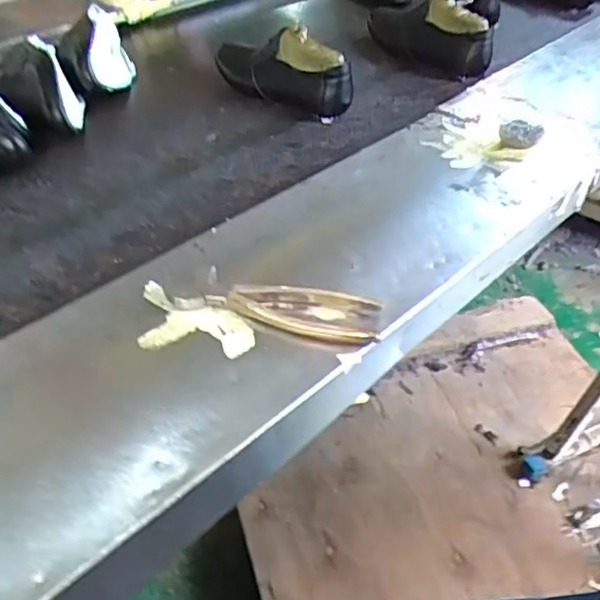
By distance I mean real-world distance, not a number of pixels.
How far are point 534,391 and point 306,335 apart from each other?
0.866 meters

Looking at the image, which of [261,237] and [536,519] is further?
[536,519]

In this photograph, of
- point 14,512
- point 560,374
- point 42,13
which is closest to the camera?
point 14,512

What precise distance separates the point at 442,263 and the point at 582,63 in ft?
1.906

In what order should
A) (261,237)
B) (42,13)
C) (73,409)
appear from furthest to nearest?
(42,13) → (261,237) → (73,409)

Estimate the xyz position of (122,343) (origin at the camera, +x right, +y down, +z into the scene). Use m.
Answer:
(-0.144, 0.035, 0.517)

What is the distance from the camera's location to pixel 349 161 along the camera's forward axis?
0.739 metres

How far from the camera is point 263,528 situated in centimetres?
102.6

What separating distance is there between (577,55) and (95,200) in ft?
2.519

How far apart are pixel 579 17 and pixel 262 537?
3.859 ft

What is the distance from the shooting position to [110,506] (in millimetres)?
413

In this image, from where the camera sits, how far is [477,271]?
2.032ft

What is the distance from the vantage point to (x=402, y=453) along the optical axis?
1153 millimetres

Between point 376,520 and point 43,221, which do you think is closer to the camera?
point 43,221

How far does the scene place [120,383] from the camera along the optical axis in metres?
0.490

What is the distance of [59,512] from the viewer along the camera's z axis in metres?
0.414

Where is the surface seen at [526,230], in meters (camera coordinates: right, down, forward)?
(0.237, -0.073, 0.669)

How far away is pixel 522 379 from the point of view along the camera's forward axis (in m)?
1.282

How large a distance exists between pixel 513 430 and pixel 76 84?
3.071ft

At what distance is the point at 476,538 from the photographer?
1016 mm

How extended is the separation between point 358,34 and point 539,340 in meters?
0.716

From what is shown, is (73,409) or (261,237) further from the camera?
(261,237)

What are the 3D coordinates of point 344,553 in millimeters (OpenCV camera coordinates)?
(70, 399, 1005)
